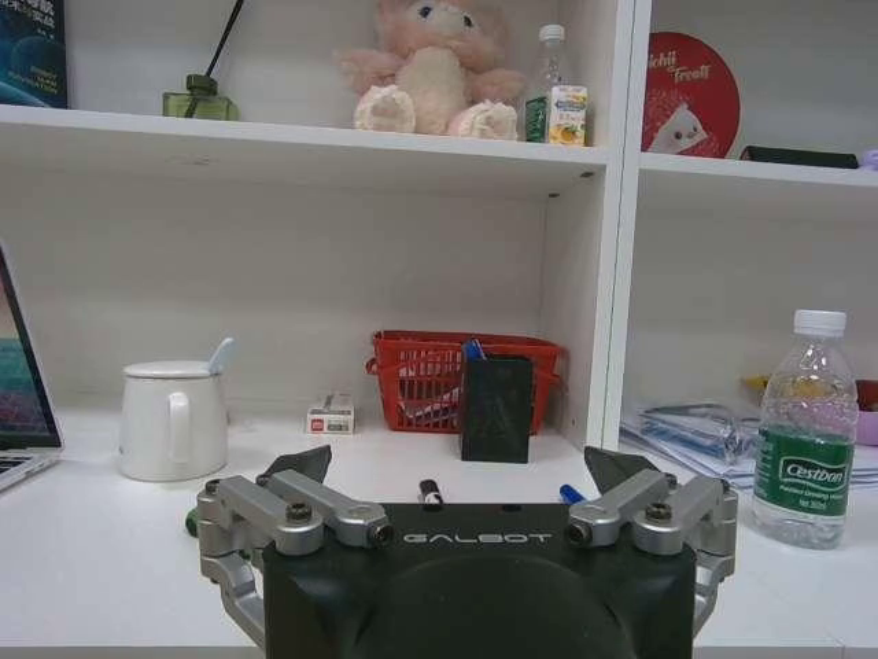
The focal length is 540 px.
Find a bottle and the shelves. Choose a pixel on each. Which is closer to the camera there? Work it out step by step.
Bottle: at (805, 441), depth ≈ 38.4 cm
Shelves: at (460, 463), depth ≈ 54.7 cm
Depths: 38.4 < 54.7
Closer to the camera: bottle
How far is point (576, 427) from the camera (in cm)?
62.9
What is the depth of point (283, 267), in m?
0.79
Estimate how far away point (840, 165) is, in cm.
74.3
